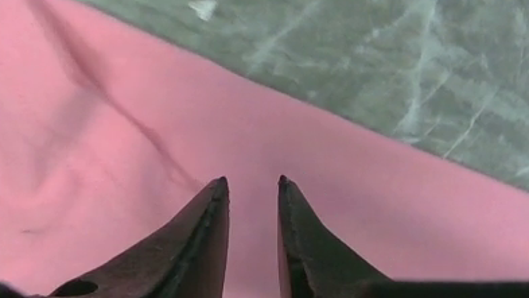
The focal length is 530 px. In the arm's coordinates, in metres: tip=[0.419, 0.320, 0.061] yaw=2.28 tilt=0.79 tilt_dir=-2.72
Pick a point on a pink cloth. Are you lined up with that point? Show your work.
Pink cloth: at (19, 134)
Spot straight below the gripper: (226, 168)
Gap right in the picture: about -0.066 m
Gap up in the picture: about 0.014 m
Picture right, in the arm's axes = (cos(yaw), sin(yaw)) = (cos(2.28), sin(2.28)) = (-0.651, 0.759)
Picture up, in the arm's axes = (-sin(yaw), cos(yaw)) = (-0.759, -0.651)
Move = gap right * picture right + gap up * picture up = -0.066 * (-0.651, 0.759) + 0.014 * (-0.759, -0.651) = (0.032, -0.059) m
New position = tip + move = (0.419, 0.320) + (0.032, -0.059) = (0.451, 0.261) m
Length of the move = sqrt(0.032^2 + (-0.059)^2) = 0.067 m
Lined up (within 0.02 m)? 0.067 >= 0.02, so no
